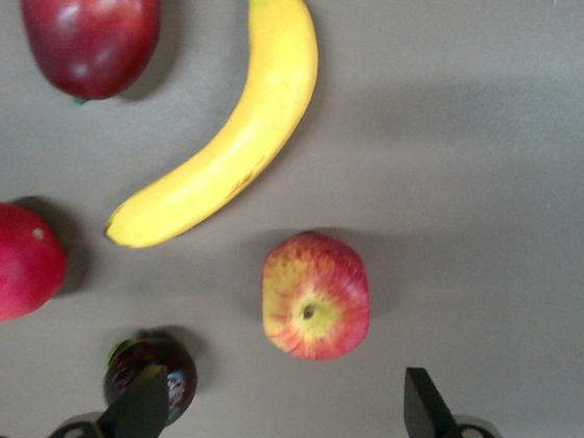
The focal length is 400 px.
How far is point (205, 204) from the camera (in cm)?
23.5
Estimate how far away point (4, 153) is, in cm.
26.3
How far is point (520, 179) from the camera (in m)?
0.260
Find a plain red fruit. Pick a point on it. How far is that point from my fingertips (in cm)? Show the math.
Where the fingertips would meet: pixel (286, 389), depth ≈ 16.4 cm
Plain red fruit: pixel (12, 264), depth ≈ 22.9 cm
Forward = object depth − fingertip depth = 22.9 − 16.4 = 6.5 cm
Right of the fingertips ≈ -16.1 cm
Down from the fingertips ≈ -4.7 cm
Distance = √(forward² + right² + down²) = √(6.5² + (-16.1)² + (-4.7)²) = 18.0 cm
